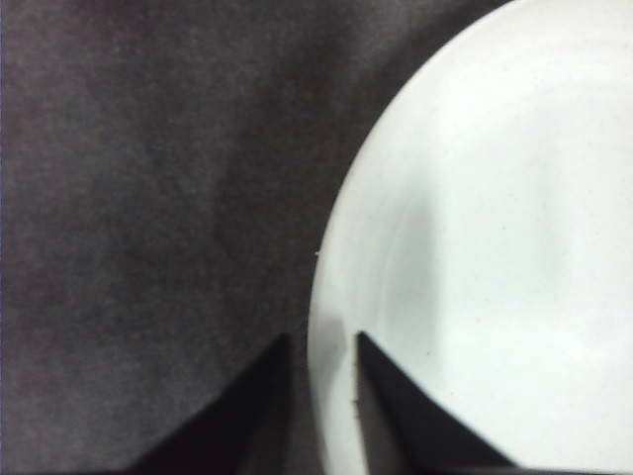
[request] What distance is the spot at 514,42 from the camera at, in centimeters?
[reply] 12.8 centimeters
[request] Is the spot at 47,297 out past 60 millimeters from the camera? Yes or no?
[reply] yes
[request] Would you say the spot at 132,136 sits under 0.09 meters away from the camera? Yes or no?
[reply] no
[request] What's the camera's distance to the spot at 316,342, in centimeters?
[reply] 11.4 centimeters
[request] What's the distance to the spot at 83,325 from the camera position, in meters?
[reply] 0.129 meters
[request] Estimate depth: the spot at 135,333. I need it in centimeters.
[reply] 13.1 centimeters
